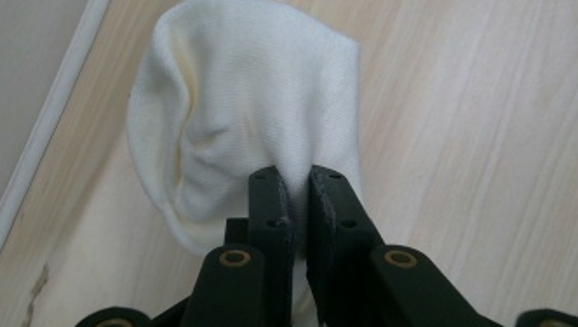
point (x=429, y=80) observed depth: 19 centimeters
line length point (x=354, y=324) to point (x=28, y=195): 18 centimeters
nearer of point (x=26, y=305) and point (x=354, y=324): Point (x=354, y=324)
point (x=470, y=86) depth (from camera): 19 centimeters
